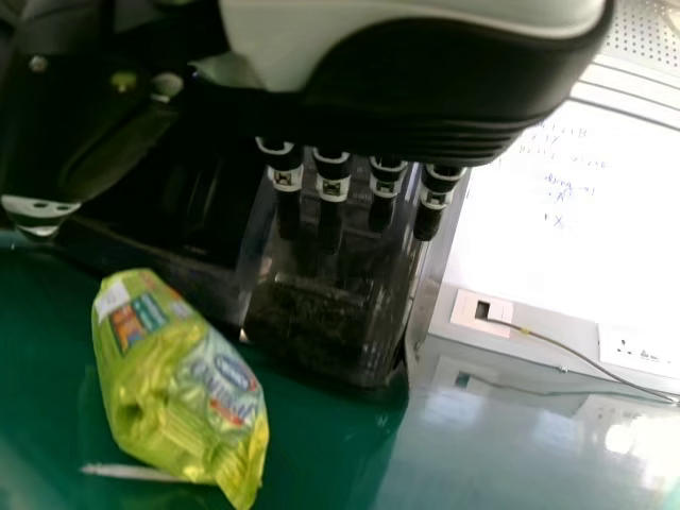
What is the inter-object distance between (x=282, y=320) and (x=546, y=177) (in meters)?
0.700

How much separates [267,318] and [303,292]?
0.102ft

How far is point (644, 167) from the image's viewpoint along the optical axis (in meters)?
0.714

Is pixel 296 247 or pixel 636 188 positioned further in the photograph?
pixel 636 188

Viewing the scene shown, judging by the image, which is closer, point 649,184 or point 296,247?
point 296,247

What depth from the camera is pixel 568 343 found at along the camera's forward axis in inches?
26.87

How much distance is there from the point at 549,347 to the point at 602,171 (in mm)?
383

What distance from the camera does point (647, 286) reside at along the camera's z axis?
0.685 m

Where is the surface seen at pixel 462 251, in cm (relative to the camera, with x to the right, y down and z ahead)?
(18.9, 0.5, 78.3)

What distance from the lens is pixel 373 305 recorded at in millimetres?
238

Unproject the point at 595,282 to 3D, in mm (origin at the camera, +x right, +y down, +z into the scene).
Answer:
(451, 67, 714)

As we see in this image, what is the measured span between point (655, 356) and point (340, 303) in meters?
0.734

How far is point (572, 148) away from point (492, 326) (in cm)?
41.3

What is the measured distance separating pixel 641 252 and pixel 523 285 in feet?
0.865

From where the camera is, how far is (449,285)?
29.79 inches

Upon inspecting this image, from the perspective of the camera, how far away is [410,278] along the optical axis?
236mm

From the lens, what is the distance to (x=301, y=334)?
24.7cm

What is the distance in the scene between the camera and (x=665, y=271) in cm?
67.9

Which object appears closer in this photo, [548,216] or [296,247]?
[296,247]

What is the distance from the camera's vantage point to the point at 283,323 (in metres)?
0.250

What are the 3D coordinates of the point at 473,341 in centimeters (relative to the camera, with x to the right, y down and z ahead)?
(19.1, 17.1, 70.0)
